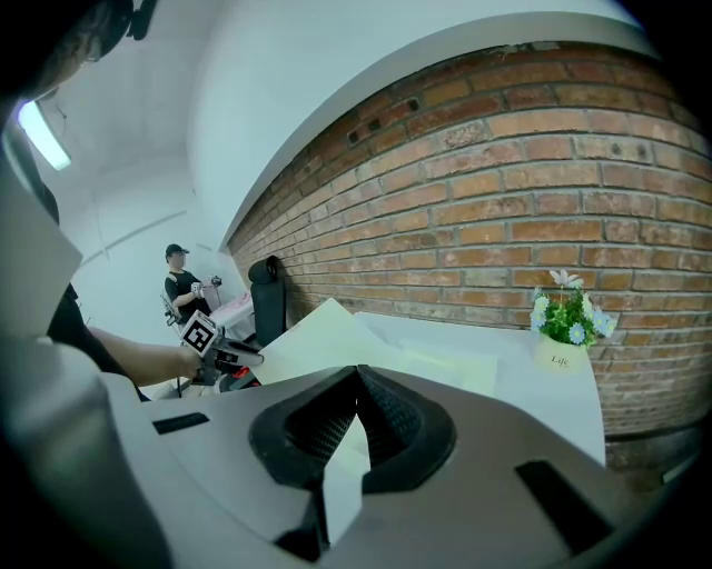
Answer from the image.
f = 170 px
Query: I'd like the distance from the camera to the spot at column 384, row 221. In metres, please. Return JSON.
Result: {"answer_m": 0.499}
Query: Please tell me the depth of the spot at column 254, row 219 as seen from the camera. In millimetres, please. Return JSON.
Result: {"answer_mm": 1054}
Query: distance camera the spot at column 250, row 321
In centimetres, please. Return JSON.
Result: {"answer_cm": 230.0}
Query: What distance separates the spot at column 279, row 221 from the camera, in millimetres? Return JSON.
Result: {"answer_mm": 857}
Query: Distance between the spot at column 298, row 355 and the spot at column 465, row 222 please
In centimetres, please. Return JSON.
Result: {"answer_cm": 54.2}
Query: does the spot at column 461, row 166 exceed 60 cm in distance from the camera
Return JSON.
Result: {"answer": false}
